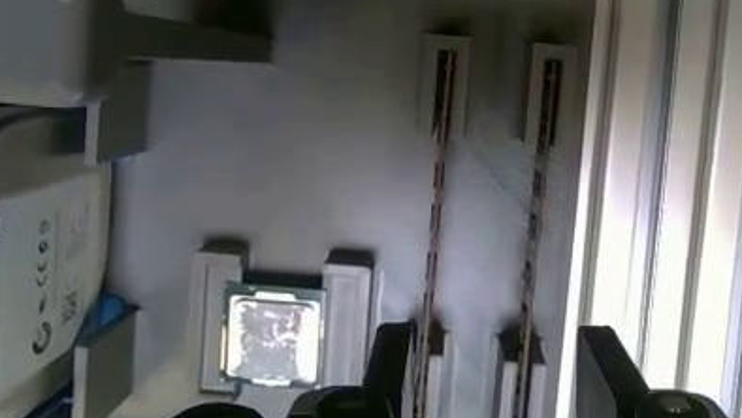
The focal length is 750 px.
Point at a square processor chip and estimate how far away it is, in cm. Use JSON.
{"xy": [275, 322], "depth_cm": 26.7}
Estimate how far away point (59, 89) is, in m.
0.139
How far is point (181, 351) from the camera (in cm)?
27.8
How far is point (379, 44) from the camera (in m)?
0.270
